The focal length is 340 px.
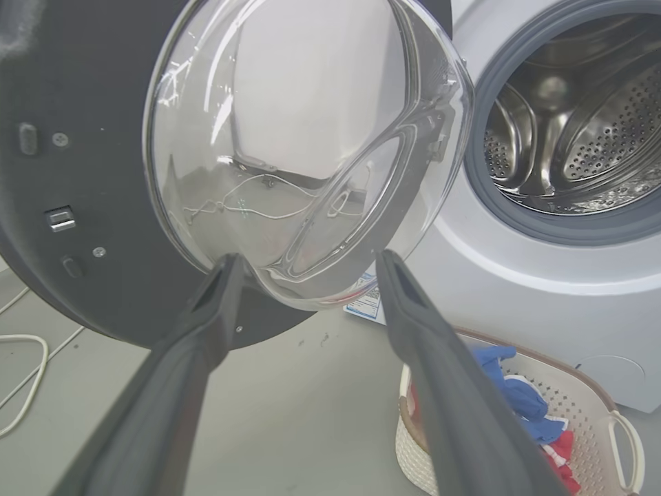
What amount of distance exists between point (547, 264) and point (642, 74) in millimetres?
499

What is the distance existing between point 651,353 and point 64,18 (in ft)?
2.70

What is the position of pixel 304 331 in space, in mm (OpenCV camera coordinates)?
(-59, 184, 752)

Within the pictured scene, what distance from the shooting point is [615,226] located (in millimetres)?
491

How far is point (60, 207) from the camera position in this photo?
19.7cm

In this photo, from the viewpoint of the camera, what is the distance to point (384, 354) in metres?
0.71

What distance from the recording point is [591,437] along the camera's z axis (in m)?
0.50

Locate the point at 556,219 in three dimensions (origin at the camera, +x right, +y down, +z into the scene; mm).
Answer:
(355, -45, 533)

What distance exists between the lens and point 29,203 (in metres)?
0.19

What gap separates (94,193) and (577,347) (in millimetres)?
730

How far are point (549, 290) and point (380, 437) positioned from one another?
0.37 meters

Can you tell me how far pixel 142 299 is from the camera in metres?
0.26

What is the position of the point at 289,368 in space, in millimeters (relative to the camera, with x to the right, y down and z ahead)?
(-83, 239, 678)

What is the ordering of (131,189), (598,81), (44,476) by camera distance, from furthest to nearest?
(598,81) > (44,476) > (131,189)

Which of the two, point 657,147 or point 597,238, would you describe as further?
point 657,147

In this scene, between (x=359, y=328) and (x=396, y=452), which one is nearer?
(x=396, y=452)

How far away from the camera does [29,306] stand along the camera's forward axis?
762 mm

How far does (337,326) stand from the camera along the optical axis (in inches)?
30.32

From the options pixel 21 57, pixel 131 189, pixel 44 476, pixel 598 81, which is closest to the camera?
pixel 21 57

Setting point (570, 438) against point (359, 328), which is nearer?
point (570, 438)

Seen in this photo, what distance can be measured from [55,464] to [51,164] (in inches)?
22.30

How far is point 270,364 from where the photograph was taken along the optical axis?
684 millimetres

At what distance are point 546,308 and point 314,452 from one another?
453mm
